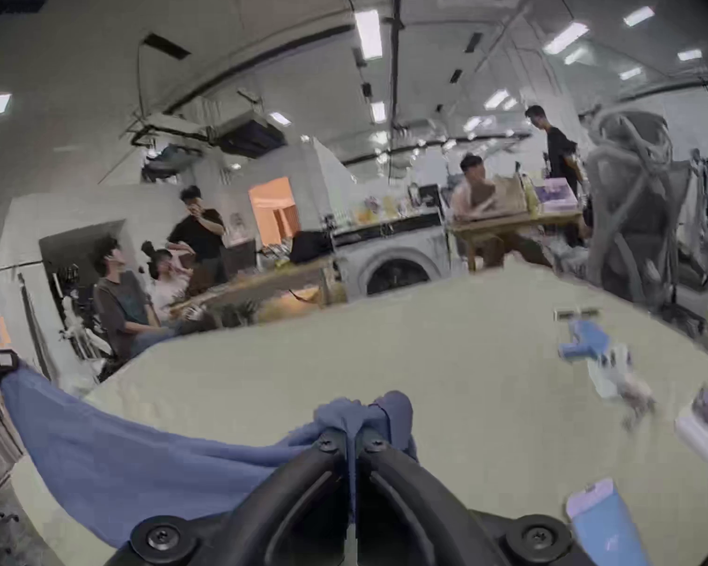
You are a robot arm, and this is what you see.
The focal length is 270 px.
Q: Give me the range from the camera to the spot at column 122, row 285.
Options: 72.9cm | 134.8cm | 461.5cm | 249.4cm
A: 134.8cm
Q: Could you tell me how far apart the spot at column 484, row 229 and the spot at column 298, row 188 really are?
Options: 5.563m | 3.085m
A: 5.563m
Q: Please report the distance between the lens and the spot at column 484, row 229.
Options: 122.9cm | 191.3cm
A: 122.9cm
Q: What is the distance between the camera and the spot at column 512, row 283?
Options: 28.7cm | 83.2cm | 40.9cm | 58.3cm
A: 83.2cm
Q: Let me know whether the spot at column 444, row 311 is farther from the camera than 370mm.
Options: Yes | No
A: Yes
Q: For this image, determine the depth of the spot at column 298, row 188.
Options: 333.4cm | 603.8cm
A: 603.8cm
